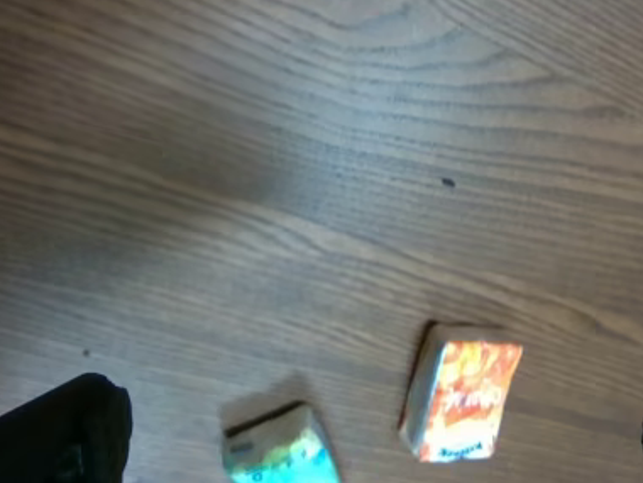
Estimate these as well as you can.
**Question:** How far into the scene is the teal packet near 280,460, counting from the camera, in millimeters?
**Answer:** Around 279 millimeters.

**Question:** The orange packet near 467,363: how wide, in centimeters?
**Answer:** roughly 5.7 centimeters

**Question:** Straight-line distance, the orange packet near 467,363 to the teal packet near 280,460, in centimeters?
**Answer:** I'd say 11.1 centimeters.

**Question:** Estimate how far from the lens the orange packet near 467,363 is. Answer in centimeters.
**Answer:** Depth: 30.4 centimeters.

